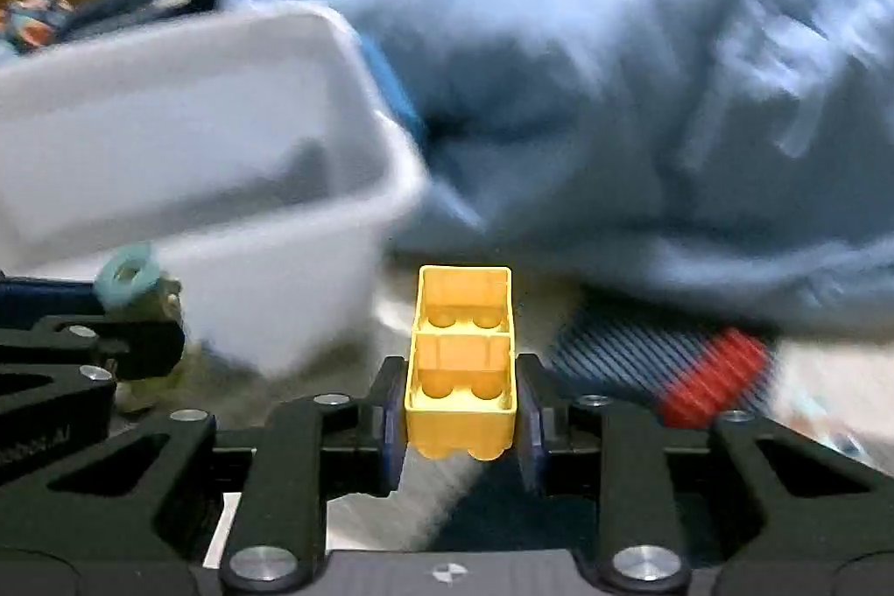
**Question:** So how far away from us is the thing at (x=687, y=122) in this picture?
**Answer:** approximately 35.5 cm

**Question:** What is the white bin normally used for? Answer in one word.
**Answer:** Storage

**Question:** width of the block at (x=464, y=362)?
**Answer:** approximately 2.2 cm

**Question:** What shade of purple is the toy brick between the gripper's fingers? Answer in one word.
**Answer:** Yellow

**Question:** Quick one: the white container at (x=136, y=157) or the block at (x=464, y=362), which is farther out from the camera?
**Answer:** the white container

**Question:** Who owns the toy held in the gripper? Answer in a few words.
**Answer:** Can't tell from the photo.

